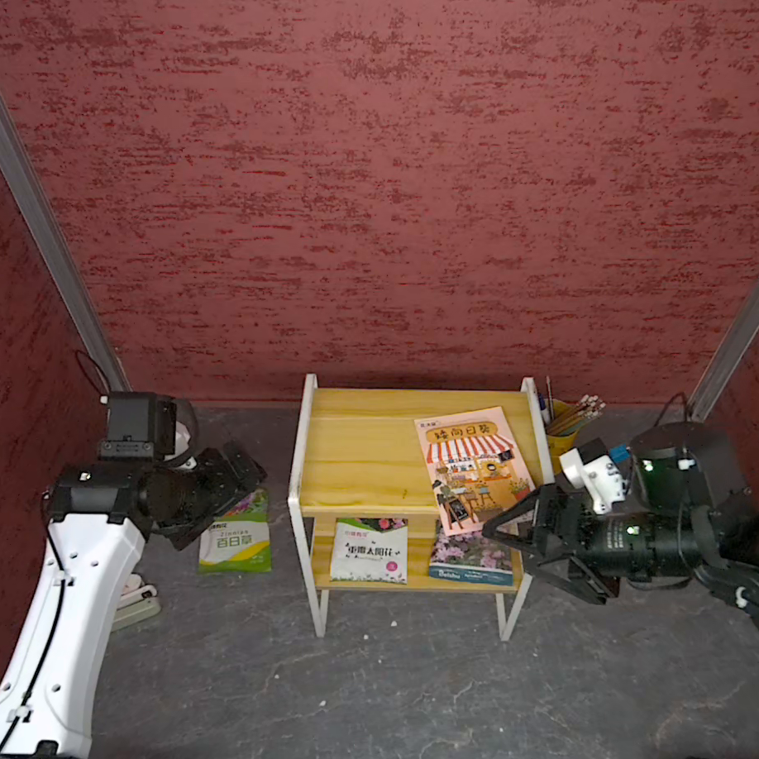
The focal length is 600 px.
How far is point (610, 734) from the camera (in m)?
0.838
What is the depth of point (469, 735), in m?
0.833
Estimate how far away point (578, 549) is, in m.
0.518
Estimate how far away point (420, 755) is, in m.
0.816
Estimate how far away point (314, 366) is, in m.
1.186
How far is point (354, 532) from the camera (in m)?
0.844
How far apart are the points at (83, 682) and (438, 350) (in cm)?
88.4
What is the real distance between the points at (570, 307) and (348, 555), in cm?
61.8
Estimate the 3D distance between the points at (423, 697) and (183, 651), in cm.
36.8
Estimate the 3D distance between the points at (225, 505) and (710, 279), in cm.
90.9
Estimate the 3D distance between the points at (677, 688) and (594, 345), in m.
0.624
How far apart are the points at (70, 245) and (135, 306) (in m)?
0.141
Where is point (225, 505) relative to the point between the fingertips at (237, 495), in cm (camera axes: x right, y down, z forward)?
1.1, 0.6, -10.1
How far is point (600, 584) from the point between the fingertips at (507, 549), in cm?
10.3
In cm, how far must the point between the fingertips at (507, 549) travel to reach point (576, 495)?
10.9
